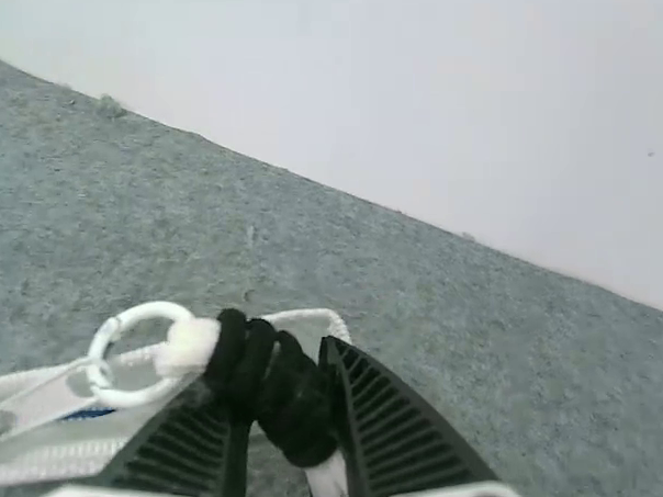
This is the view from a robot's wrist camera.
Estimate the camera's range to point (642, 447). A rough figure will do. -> 14 inches
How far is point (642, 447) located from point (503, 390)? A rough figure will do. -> 4 inches
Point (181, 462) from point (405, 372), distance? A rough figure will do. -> 12 inches
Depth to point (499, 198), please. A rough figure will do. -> 19 inches
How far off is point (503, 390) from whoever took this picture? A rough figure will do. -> 14 inches
